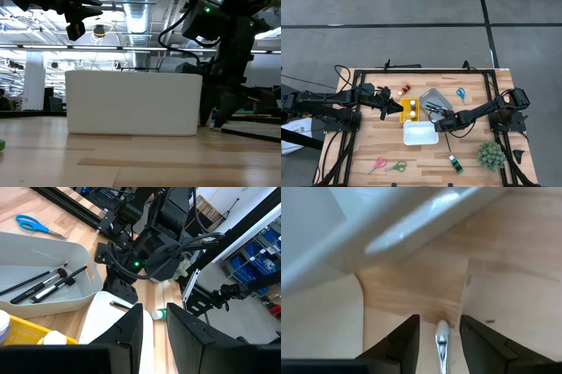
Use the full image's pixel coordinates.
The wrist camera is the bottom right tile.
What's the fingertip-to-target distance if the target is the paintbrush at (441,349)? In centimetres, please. ~2.2 centimetres
